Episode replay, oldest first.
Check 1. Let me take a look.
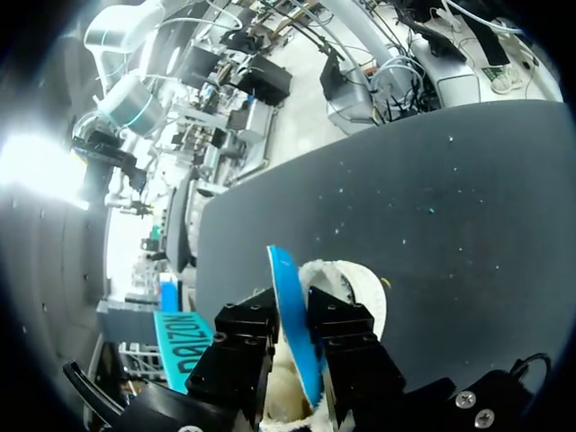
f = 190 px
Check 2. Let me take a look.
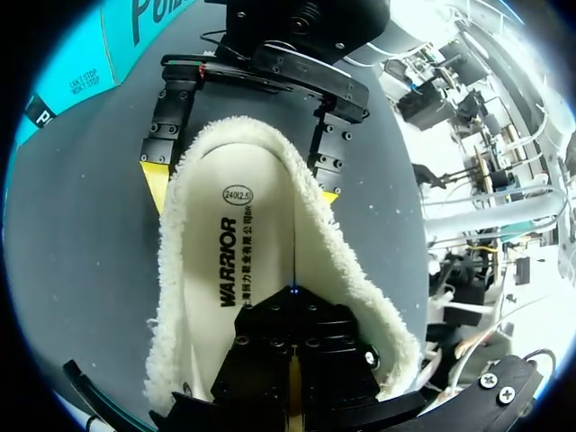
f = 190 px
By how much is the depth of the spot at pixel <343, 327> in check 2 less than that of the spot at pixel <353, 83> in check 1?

656 millimeters.

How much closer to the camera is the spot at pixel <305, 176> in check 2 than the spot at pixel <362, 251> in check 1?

72 millimeters.

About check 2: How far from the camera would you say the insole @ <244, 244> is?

~102 millimeters.

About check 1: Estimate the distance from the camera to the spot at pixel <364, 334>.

~68 millimeters.

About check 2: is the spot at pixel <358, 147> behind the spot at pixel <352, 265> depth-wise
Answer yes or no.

Yes.

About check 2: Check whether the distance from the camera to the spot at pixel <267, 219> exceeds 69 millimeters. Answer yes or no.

Yes.

